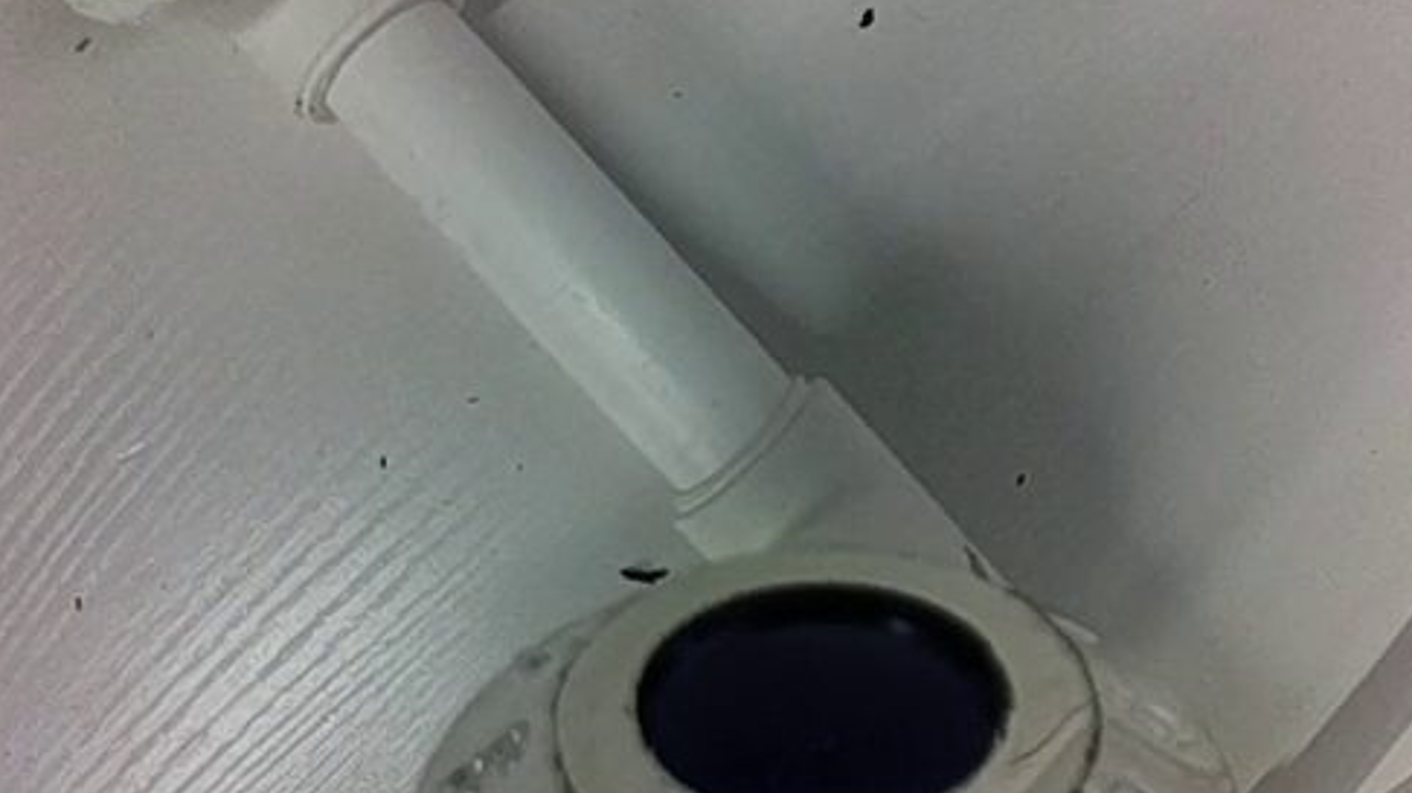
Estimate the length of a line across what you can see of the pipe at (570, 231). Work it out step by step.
Actual size ≈ 2.4 cm
Edge pixels: (500, 295), (615, 190)
Apparent size = √((615 - 500)² + (295 - 190)²) = 156 px
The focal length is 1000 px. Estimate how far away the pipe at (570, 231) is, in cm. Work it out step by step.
Distance = focal length · actual size / apparent size = 1000 · 2.4 / 156 = 15.4 cm
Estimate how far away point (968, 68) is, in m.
0.185
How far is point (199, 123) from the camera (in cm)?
14.7
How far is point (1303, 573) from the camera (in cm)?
21.3
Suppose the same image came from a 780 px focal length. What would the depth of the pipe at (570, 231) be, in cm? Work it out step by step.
Distance = focal length · actual size / apparent size = 780 · 2.4 / 156 = 12.0 cm
